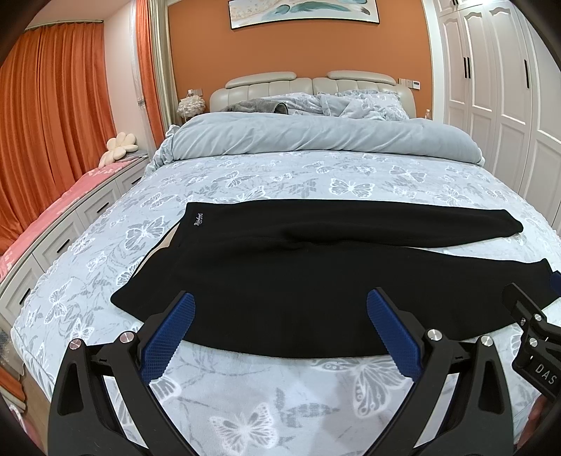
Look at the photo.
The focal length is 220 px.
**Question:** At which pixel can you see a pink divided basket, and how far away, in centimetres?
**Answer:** I don't see the pink divided basket anywhere in the frame.

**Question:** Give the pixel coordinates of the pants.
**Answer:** (298, 274)

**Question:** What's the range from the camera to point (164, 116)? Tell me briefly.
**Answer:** About 168.3 centimetres.

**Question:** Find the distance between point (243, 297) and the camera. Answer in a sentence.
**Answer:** That's 29.3 centimetres.

